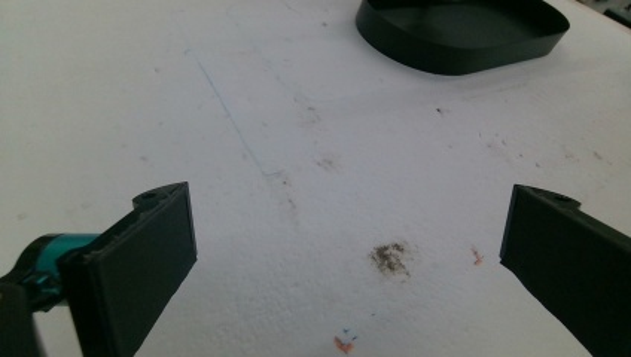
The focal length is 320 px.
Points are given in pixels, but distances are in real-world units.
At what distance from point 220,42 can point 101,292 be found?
0.883 ft

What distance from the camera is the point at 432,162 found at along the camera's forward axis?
235 mm

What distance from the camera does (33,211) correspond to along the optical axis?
15.9cm

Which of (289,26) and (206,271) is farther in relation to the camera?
(289,26)

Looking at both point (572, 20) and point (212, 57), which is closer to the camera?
point (212, 57)

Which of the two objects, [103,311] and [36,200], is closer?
[103,311]

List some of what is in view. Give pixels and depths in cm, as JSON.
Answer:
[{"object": "tray", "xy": [447, 57], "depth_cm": 30.4}]

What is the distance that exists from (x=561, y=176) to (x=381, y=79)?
6.55 inches

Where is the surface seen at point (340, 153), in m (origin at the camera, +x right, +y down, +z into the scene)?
(0.017, -0.017, 0.223)

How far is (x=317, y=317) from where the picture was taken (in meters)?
0.152

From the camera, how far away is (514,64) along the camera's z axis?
14.38 inches

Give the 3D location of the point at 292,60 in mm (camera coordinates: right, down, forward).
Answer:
(-21, -105, 285)

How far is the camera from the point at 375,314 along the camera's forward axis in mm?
158

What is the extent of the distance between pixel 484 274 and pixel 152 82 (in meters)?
0.254

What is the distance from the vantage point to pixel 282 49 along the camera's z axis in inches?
11.57

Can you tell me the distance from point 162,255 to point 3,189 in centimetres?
15.1

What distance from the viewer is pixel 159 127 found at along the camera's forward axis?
0.684 feet

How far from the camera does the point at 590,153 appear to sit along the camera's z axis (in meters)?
0.282
